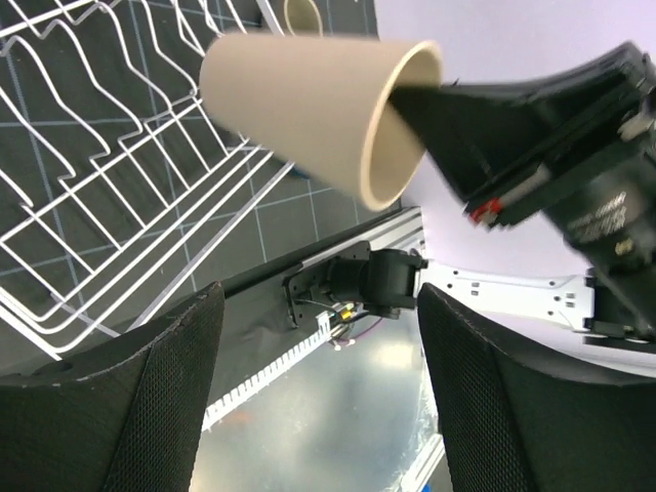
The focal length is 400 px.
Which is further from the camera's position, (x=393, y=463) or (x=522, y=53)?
(x=393, y=463)

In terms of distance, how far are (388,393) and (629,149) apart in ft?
2.17

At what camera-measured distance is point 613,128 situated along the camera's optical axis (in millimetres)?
173

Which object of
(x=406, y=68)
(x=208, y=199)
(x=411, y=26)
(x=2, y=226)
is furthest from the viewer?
(x=411, y=26)

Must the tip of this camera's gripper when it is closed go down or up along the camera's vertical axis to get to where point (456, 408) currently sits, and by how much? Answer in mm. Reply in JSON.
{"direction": "down", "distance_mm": 25}

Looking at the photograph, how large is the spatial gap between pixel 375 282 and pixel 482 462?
1.379 feet

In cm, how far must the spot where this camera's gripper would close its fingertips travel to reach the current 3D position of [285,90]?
11.7

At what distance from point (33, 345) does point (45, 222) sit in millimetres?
98

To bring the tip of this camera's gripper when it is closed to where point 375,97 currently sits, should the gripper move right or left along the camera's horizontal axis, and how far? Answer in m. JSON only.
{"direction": "right", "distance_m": 0.024}

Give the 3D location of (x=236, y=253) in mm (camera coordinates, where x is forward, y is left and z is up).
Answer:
(474, 109, -6)

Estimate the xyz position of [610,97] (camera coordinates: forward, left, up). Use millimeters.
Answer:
(169, -120, 64)

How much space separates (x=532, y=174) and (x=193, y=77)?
36.1 cm

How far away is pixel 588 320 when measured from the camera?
17.33 inches

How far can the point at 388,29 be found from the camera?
73.5 centimetres

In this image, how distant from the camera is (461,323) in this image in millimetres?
106

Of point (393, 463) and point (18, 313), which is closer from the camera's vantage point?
point (18, 313)

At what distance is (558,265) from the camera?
27.83 inches

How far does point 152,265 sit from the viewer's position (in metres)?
0.39

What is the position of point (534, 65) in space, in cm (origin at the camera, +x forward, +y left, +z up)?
(63.0, -32.5, 29.0)

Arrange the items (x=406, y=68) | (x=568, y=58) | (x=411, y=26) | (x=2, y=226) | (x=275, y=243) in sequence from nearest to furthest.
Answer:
(x=406, y=68) → (x=2, y=226) → (x=275, y=243) → (x=568, y=58) → (x=411, y=26)

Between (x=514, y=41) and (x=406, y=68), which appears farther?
(x=514, y=41)

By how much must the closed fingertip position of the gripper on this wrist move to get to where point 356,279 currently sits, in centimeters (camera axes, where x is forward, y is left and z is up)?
(40.0, -4.1, -2.4)

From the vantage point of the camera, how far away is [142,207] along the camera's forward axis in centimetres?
38.4

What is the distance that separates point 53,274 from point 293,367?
12.50 inches

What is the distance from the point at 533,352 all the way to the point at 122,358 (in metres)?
0.09

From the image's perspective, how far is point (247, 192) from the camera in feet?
1.59

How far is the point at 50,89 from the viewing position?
12.70 inches
